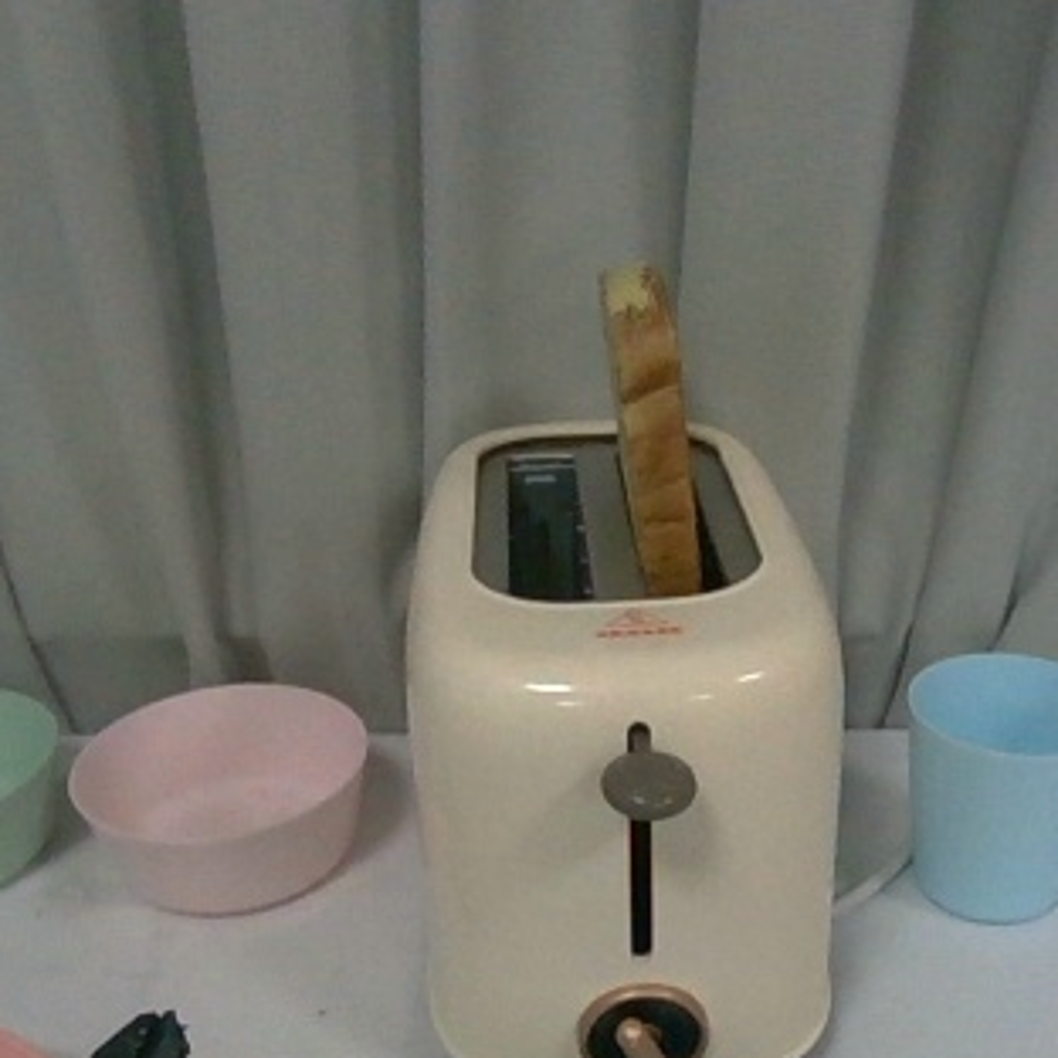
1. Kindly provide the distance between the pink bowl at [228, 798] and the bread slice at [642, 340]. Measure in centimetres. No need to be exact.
28 cm
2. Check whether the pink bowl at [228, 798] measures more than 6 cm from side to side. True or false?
True
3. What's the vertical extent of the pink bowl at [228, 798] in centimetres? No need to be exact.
4 cm
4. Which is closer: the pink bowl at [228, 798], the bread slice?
The bread slice
